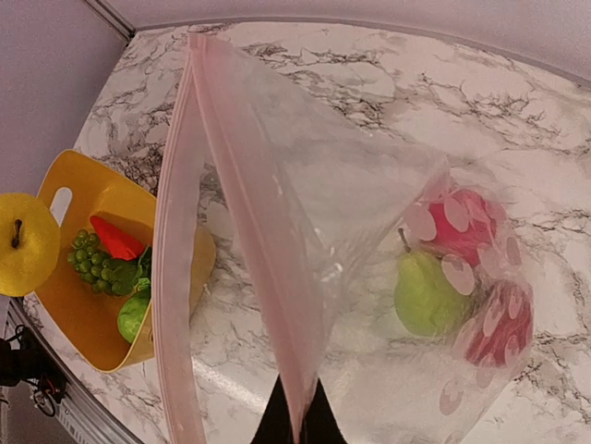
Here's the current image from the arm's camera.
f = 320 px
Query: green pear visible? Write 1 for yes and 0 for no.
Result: 1
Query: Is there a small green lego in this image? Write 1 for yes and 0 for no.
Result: 0
